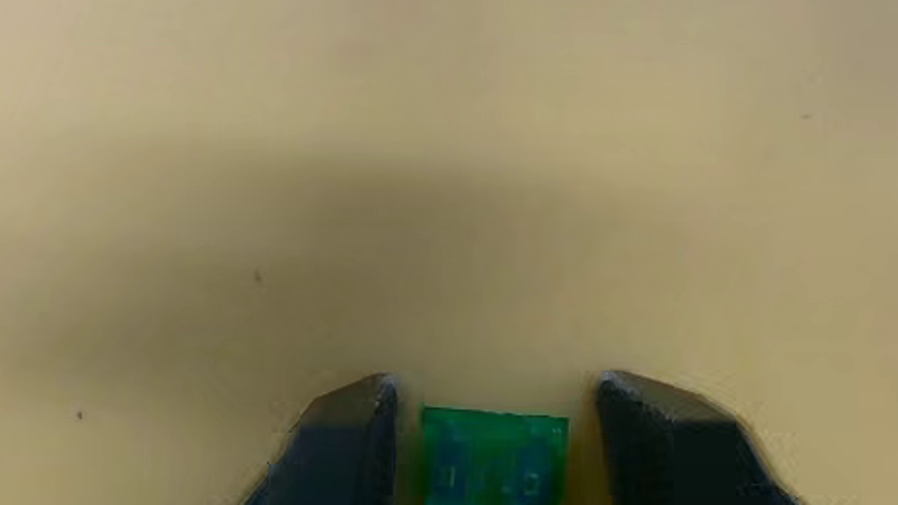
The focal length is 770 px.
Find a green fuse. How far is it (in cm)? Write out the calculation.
Location: (493, 453)
Opposite edges: (421, 482), (561, 495)
Size in the image = sqrt((561 - 421)^2 + (495 - 482)^2) = 141 px
True size ≈ 1.6 cm
Depth = focal length * true size / size in the image = 770 * 1.6 / 141 = 8.7 cm
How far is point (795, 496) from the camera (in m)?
0.092
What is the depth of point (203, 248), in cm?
11.0
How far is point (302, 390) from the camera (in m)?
0.100
